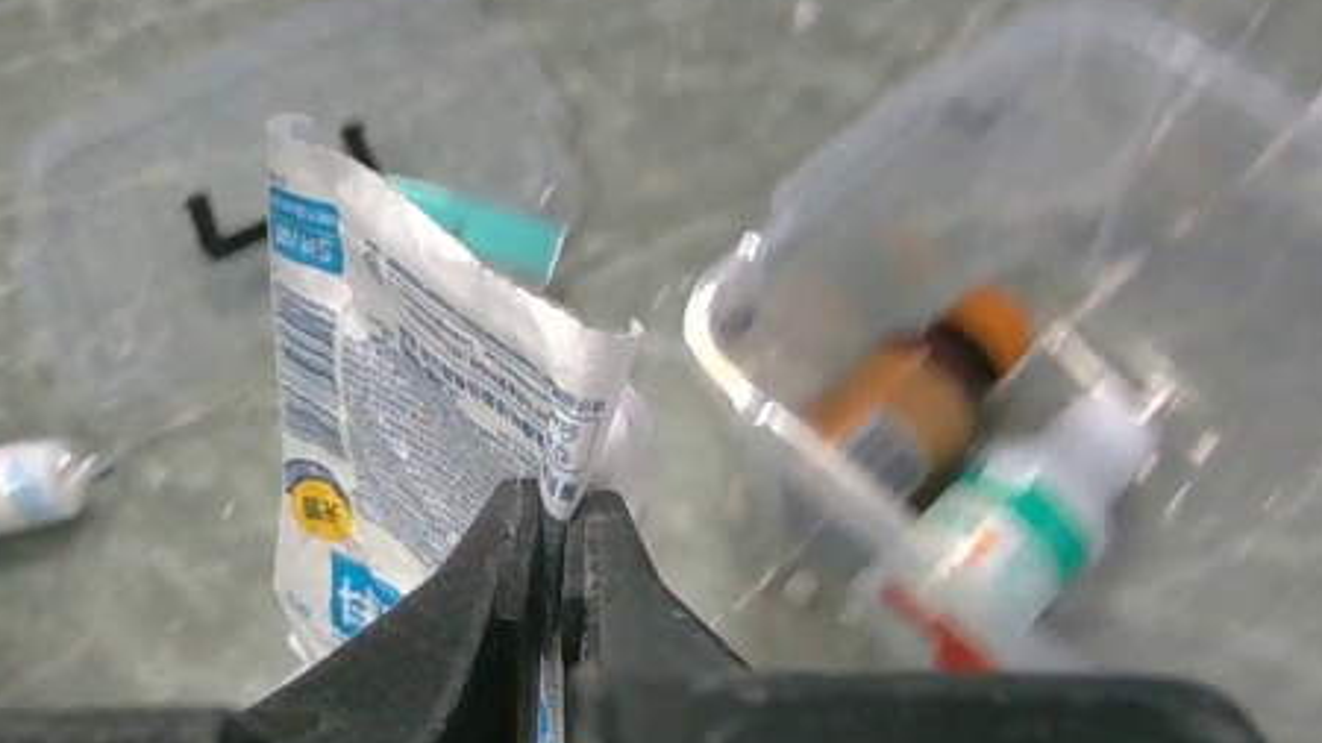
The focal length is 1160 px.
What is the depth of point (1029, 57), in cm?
31.9
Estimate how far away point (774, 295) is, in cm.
31.5
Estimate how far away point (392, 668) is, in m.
0.088
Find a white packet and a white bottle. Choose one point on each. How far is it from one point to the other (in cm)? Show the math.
White packet: pixel (442, 380), depth ≈ 15.6 cm
White bottle: pixel (1020, 524), depth ≈ 32.8 cm
Difference across the image ≈ 14.6 cm
Depth difference = 32.8 - 15.6 = 17.2 cm
Total distance = √(difference across the image² + depth difference²) = √(14.6² + 17.2²) = 22.6 cm
